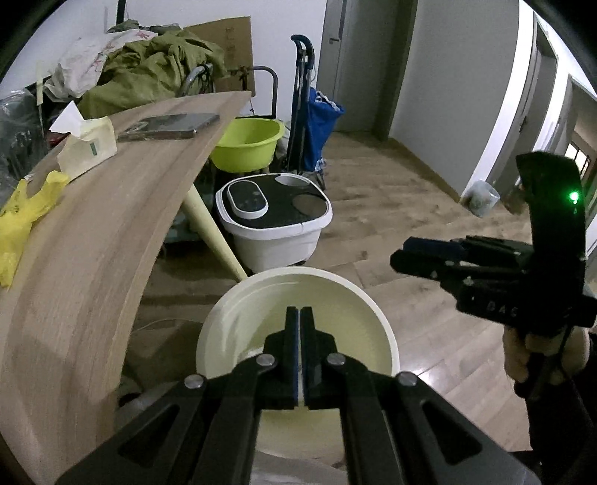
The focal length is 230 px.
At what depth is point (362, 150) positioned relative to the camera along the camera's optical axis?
6.341 feet

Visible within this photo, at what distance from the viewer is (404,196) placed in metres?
1.482

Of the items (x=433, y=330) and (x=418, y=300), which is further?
(x=418, y=300)

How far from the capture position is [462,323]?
33.91 inches

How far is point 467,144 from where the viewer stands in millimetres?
1271

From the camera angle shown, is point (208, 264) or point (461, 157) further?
point (461, 157)

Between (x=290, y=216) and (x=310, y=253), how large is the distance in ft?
0.903

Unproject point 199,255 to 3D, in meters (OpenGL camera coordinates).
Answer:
(-0.444, -0.005, -1.008)

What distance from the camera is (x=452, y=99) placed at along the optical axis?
1.222 meters

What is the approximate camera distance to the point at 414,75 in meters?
1.457

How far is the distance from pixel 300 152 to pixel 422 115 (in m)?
1.462

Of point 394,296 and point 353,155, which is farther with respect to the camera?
point 353,155

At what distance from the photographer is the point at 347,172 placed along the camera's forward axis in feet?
5.276

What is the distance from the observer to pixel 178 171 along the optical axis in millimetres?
191

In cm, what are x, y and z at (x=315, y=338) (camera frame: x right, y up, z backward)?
(0.9, -3.8, -9.7)

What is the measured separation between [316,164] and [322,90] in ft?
4.126

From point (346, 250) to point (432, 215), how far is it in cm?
79.1

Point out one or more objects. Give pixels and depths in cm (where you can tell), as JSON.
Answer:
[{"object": "table", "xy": [93, 243]}, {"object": "cream bin", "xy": [377, 317], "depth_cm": 26.6}, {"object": "phone", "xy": [168, 126], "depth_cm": 24.6}, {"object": "tissue pack", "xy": [88, 147]}, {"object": "yellow bag", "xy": [22, 213]}]
